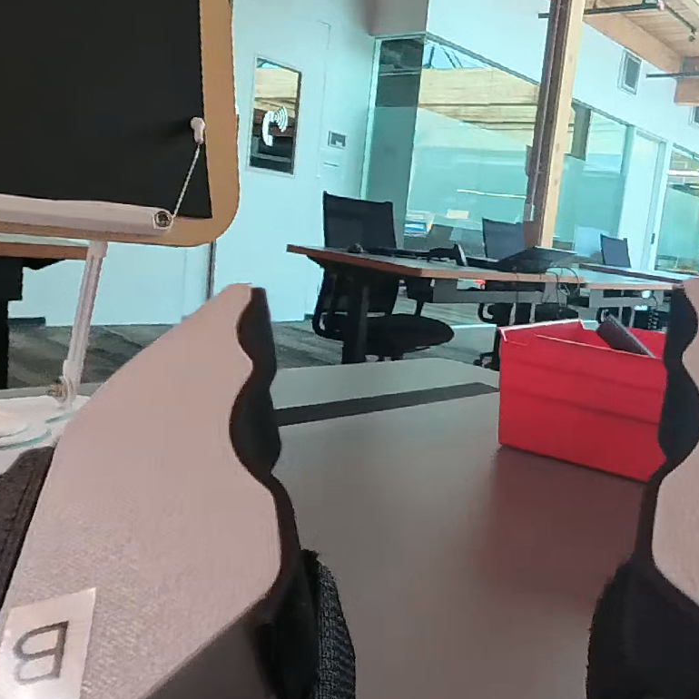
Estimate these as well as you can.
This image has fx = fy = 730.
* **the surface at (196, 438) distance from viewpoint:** 9.4 cm
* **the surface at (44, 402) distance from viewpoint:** 63.0 cm
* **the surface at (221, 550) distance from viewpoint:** 7.9 cm
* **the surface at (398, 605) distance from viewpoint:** 34.4 cm
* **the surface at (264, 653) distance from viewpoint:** 7.2 cm
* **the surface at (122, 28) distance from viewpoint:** 54.9 cm
